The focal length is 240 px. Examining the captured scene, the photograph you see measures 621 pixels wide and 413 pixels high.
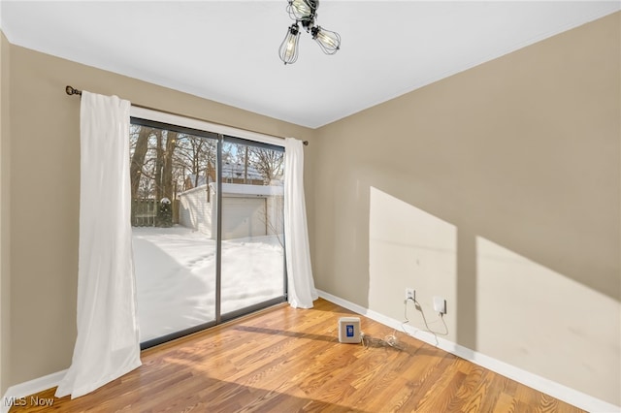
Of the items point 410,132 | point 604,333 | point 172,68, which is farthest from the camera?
point 410,132

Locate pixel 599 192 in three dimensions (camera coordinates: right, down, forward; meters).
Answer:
(1.83, -0.09, 1.53)

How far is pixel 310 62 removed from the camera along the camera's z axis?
202 centimetres

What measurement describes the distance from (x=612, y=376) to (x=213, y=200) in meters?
3.36

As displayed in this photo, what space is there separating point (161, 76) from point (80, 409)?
8.49 ft

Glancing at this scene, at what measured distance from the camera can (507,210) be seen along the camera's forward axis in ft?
6.15

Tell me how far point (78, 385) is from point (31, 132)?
1.83 meters

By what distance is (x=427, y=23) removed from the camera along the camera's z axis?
160 centimetres

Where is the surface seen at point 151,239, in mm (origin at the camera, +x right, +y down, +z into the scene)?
(-1515, 320, 2311)

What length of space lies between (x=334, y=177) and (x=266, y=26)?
1.99 m

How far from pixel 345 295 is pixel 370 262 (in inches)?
24.7

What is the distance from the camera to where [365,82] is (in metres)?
2.36

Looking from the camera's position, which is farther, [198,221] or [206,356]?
[198,221]

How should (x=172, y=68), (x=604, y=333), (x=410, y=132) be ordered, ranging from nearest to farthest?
(x=604, y=333) → (x=172, y=68) → (x=410, y=132)

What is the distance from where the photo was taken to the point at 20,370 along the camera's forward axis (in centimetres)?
169

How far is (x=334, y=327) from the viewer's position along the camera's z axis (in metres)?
2.63

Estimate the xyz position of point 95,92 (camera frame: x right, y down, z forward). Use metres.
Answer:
(-1.76, -0.93, 1.98)

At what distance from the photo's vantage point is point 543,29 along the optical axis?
167 centimetres

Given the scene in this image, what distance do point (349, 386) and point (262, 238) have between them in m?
1.87

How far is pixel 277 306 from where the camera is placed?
3.13 m

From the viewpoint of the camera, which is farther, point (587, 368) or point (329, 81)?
point (329, 81)

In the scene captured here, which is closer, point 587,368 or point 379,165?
point 587,368

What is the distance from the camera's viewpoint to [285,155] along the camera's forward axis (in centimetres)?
319
